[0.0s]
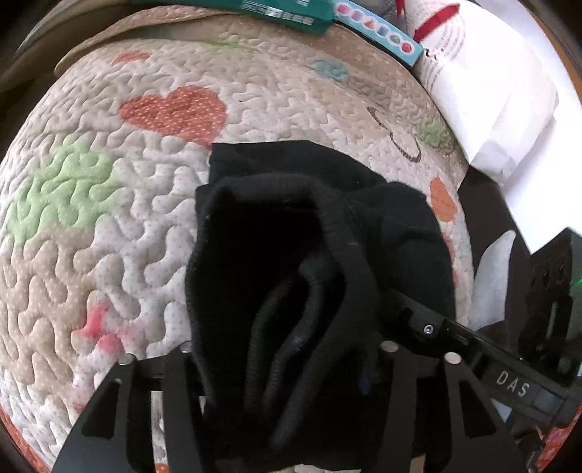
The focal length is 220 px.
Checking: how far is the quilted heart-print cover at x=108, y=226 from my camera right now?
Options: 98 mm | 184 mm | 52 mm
98 mm
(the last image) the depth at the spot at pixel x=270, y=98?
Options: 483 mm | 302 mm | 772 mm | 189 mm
189 mm
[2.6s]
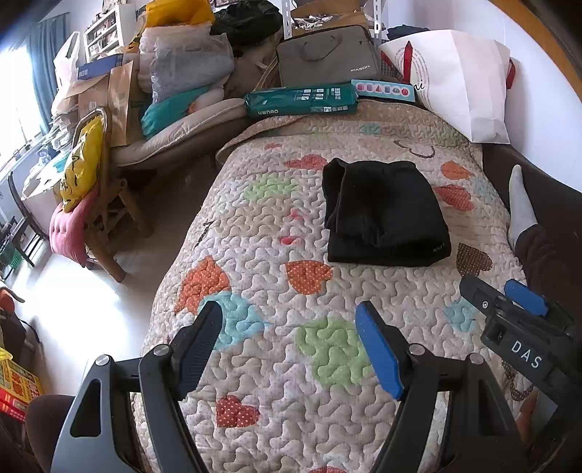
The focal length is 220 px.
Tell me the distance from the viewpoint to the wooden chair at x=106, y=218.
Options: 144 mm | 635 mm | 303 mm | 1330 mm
635 mm
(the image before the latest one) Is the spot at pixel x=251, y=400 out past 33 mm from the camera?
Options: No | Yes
Yes
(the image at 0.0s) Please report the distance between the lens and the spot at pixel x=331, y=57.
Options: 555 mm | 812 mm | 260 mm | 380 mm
260 mm
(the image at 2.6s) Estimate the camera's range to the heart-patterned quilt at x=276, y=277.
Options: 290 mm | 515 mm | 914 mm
290 mm
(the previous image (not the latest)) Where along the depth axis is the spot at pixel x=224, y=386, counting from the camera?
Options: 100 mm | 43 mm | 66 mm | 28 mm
66 mm
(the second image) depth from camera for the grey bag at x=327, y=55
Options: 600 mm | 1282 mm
600 mm
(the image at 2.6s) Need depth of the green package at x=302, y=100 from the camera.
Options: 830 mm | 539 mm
539 mm
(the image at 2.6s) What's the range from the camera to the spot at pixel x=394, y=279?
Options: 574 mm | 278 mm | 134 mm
278 mm
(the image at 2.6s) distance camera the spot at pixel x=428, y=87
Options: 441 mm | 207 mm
441 mm
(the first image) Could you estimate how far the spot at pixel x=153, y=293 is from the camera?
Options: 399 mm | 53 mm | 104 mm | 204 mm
104 mm
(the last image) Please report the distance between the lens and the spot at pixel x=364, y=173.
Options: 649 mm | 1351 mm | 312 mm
312 mm
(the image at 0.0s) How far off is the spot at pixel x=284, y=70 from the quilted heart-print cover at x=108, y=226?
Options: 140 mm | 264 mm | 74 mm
264 mm
